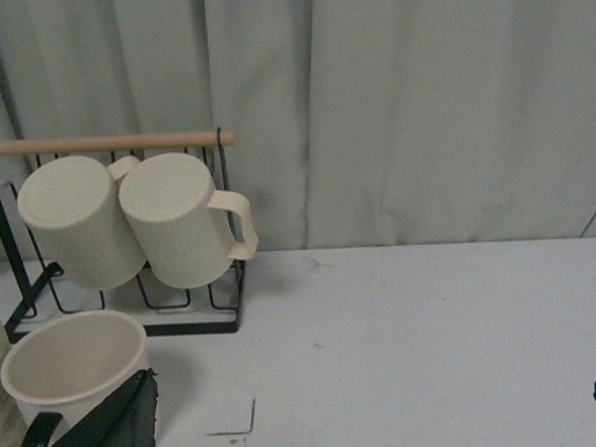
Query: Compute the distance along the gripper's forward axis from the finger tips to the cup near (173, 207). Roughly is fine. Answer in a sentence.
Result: In the gripper's forward direction, the gap from the tips to the cup near (173, 207) measures 30 centimeters.
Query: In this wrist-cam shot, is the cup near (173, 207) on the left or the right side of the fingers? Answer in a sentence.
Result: In the photo, the cup near (173, 207) is found to the left of the gripper.
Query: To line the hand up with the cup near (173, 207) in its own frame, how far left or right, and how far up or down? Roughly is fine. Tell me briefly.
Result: You'd move 12 centimeters left and 11 centimeters down.
